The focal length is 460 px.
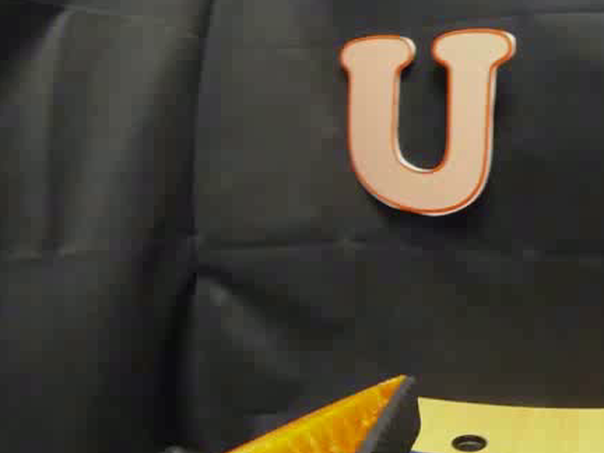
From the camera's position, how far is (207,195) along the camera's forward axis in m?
0.86

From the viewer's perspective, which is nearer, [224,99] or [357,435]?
[357,435]

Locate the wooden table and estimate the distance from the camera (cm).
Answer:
(564, 435), 52.7 cm

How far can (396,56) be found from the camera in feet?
2.08

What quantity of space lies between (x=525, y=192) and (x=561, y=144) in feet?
0.30

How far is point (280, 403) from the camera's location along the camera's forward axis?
88.2 centimetres

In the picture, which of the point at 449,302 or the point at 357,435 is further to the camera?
the point at 449,302

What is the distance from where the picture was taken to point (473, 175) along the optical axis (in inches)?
23.04

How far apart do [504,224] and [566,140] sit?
0.16 meters

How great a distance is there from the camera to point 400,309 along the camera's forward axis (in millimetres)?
727

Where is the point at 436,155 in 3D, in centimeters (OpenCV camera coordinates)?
(19.6, -11.8, 62.8)

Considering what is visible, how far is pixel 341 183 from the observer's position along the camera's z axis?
2.481 ft

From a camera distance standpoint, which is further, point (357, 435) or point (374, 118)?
point (374, 118)

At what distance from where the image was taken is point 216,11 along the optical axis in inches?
32.35

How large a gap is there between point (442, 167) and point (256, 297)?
18.33 inches

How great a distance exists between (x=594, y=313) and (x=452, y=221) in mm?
262

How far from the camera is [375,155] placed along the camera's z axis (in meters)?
0.69

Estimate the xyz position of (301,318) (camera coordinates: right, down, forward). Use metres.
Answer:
(-0.011, 0.192, 0.845)
